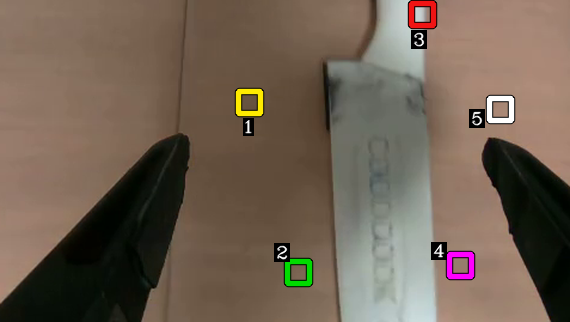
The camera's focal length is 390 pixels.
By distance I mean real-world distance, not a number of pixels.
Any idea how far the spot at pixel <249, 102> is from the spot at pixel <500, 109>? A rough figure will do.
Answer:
12 cm
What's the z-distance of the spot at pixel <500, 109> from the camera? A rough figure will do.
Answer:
19 cm
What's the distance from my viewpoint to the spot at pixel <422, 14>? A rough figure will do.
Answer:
19 cm
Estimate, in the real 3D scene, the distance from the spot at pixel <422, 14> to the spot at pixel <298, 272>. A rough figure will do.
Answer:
14 cm
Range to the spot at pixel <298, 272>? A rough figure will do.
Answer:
17 cm
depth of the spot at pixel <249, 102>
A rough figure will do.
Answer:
19 cm
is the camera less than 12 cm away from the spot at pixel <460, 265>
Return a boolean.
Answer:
False
